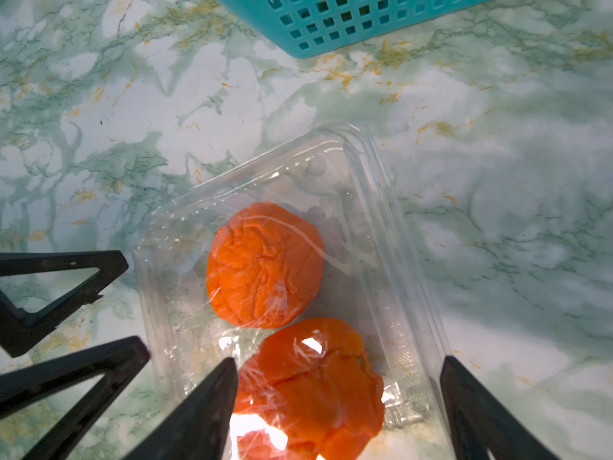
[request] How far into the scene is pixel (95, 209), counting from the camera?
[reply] 10.1 inches
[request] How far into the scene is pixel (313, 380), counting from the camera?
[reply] 4.8 inches
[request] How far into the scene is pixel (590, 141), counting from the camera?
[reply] 5.1 inches
